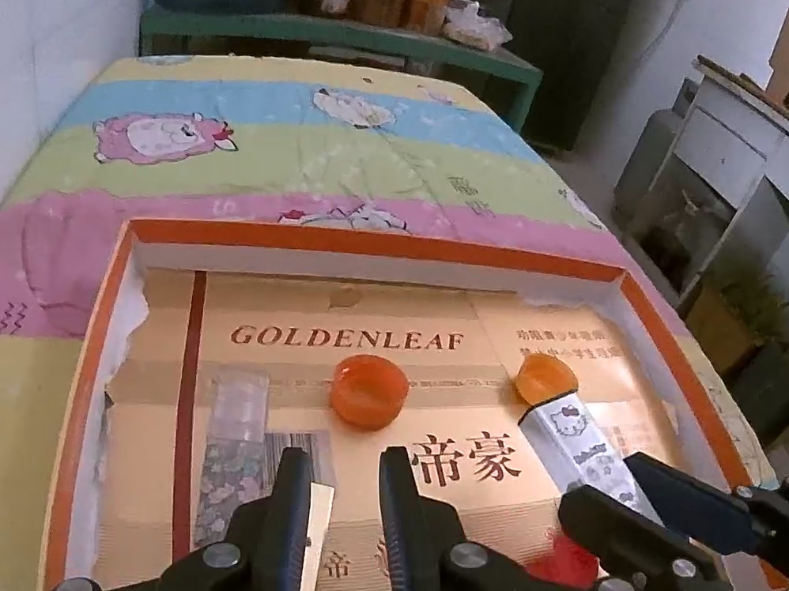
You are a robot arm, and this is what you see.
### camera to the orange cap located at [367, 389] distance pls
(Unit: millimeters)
193

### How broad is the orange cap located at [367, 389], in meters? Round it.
0.03

